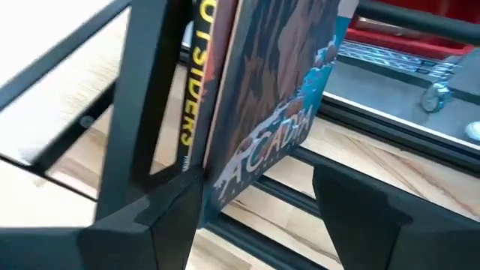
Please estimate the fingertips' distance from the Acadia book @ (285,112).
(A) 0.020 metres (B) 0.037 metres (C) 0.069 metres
(C) 0.069 metres
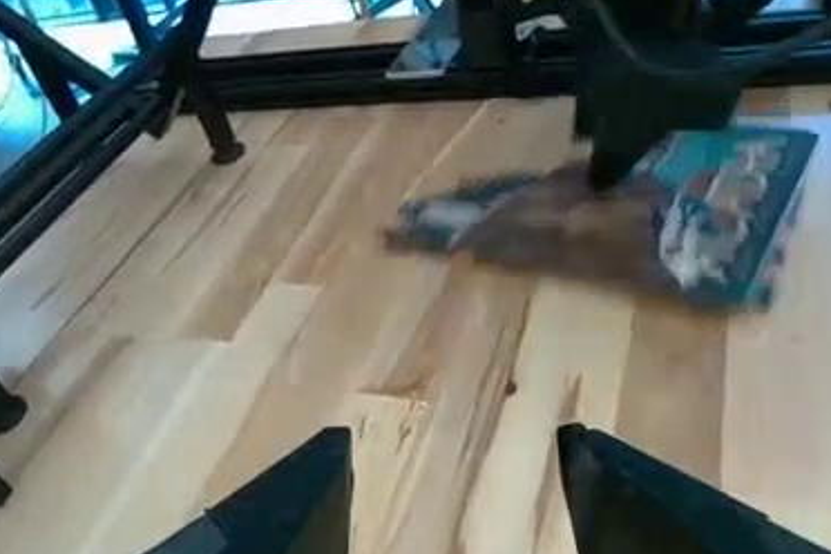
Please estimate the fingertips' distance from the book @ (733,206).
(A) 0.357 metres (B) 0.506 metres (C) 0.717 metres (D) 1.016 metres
(A) 0.357 metres
